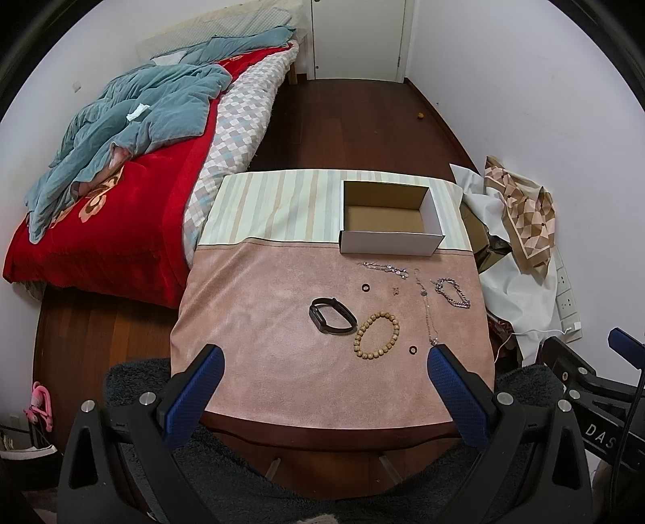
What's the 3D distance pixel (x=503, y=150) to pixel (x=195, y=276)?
It comes to 51.5 inches.
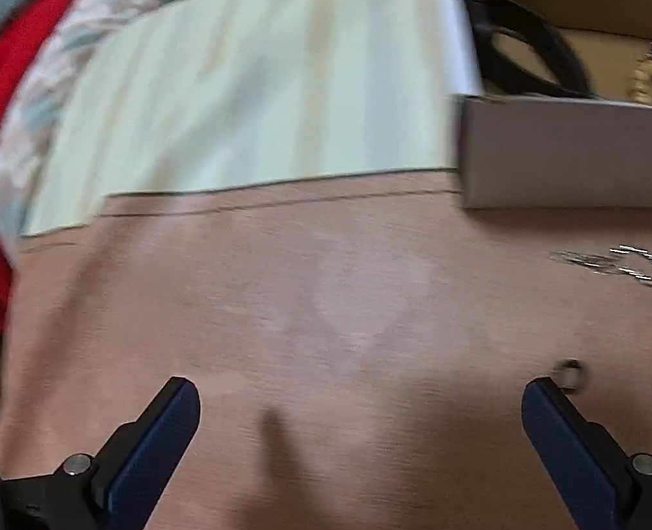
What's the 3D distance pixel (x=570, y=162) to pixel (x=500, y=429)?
It comes to 3.8 inches.
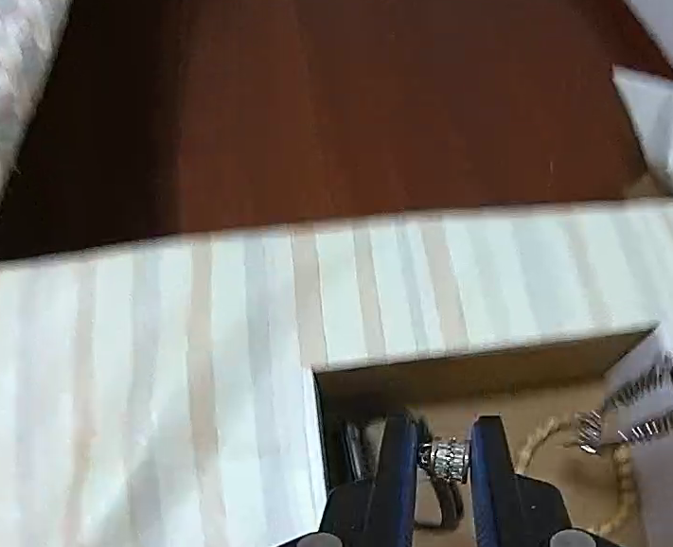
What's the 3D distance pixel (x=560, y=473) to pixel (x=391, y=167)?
It comes to 28.9 inches.
